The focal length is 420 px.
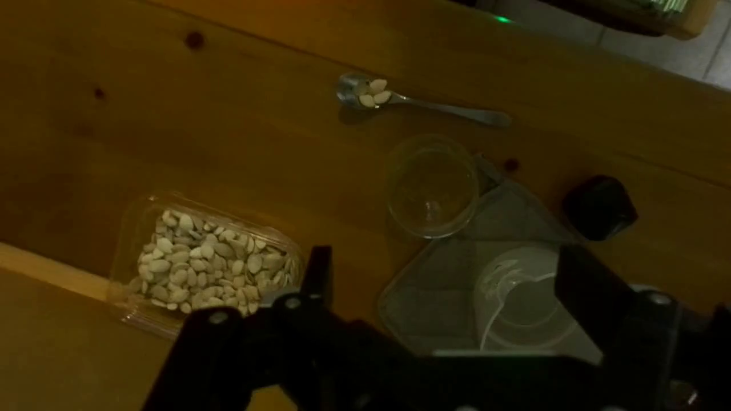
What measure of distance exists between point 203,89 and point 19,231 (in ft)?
0.925

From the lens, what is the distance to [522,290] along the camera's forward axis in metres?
0.427

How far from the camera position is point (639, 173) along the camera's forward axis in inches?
15.64

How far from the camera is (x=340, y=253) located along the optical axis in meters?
0.446

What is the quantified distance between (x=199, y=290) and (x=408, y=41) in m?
0.338

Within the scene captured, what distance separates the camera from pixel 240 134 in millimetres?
434

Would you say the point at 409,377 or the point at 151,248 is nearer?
the point at 409,377

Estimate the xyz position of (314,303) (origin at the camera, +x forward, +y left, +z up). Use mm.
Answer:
(117, 15, -27)

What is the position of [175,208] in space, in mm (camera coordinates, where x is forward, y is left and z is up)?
(454, 210, -1)

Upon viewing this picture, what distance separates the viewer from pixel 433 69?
401 mm

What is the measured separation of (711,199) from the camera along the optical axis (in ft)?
1.292

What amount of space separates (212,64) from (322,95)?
0.382 feet

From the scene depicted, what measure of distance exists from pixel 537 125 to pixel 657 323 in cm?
32.8

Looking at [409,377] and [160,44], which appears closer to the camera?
[409,377]

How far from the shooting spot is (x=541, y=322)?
43.0cm

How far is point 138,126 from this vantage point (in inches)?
17.50

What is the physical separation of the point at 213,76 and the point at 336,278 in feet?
0.803

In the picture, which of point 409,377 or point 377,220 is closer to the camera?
point 409,377

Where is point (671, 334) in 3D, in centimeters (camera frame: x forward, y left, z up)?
(9.6, -6.9, -2.9)

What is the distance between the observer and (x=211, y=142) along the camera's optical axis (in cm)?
43.9

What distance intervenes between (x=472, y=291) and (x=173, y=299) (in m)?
0.320
